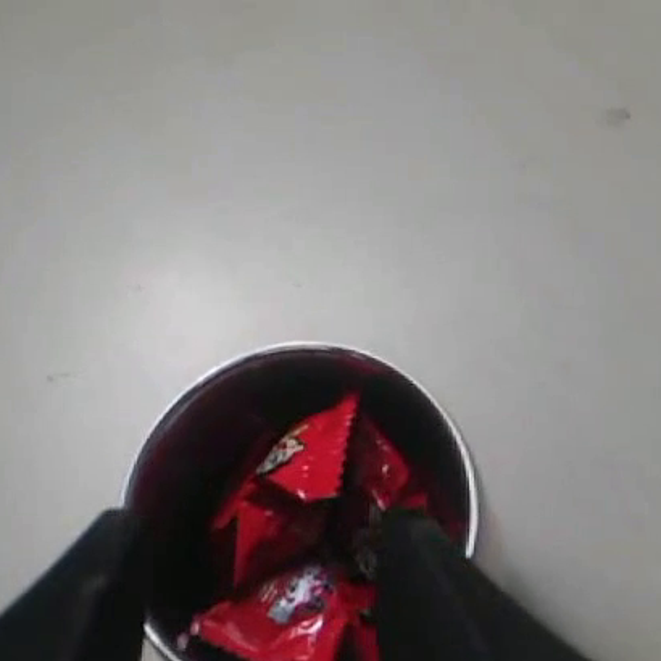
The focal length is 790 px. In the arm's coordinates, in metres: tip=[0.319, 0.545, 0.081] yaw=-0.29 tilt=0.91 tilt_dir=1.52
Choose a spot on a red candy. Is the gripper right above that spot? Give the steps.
Red candy: pixel (289, 627)
Spot straight below the gripper: (307, 606)
Error right in the image ≈ -0.003 m
Error up in the image ≈ -0.003 m
Image right, in the arm's axes = (cos(yaw), sin(yaw)) = (cos(-0.29), sin(-0.29)) = (0.958, -0.286)
Image up, in the arm's axes = (-sin(yaw), cos(yaw)) = (0.286, 0.958)
Move = error right * image right + error up * image up = -0.003 * (0.958, -0.286) + (-0.003) * (0.286, 0.958) = (-0.004, -0.002) m
Goal = tip + move = (0.319, 0.545) + (-0.004, -0.002) = (0.315, 0.543) m
Distance to move = sqrt((-0.004)^2 + (-0.002)^2) = 0.004 m
Lined up (within 0.02 m)? 0.004 < 0.02, so yes
